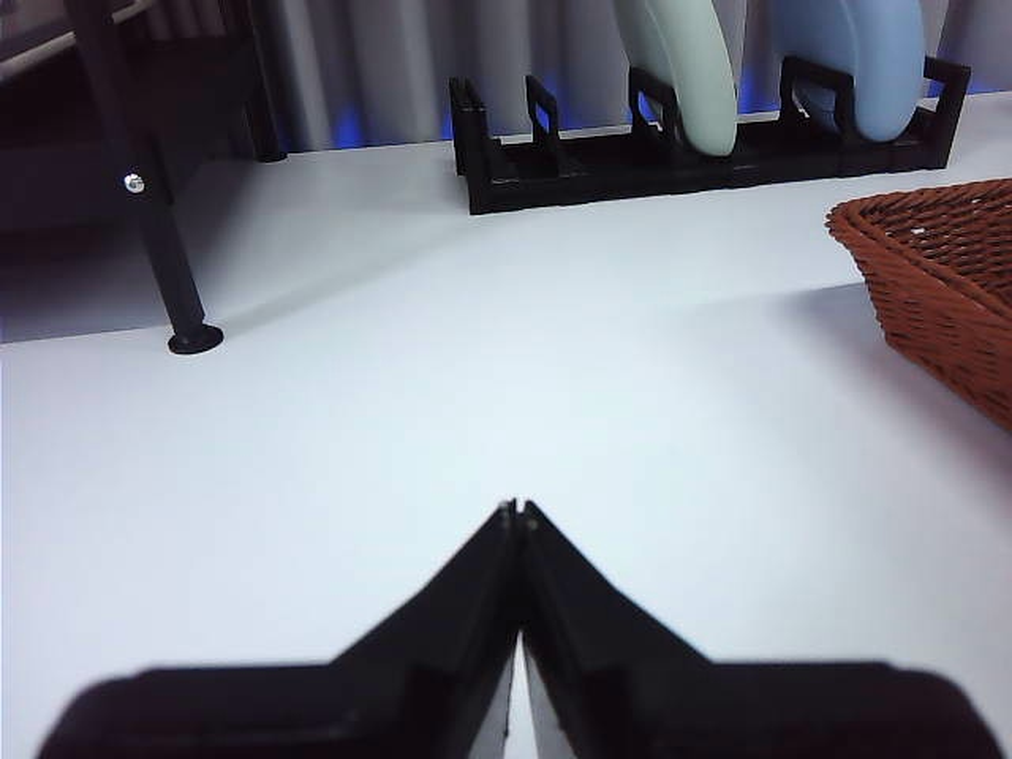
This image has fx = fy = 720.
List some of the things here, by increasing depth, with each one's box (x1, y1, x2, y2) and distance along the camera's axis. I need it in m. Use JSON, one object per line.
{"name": "brown wicker basket", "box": [827, 180, 1012, 430], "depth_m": 0.309}
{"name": "black metal shelf rack", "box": [0, 0, 285, 354], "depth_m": 0.326}
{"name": "light blue plate", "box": [768, 0, 925, 142], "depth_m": 0.516}

